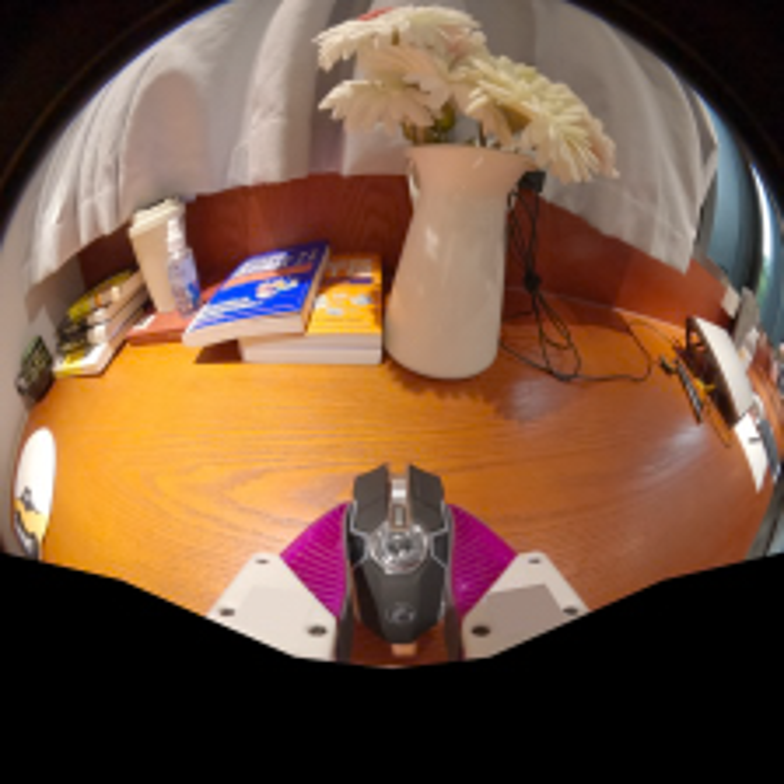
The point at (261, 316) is 58 mm above the tabletop.
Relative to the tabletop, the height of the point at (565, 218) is 150 mm.
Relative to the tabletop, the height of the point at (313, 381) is 0 mm.
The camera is 206 mm above the tabletop.
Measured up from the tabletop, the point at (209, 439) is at 0 mm.
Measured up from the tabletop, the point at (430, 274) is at 102 mm.
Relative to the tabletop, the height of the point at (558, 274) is 44 mm.
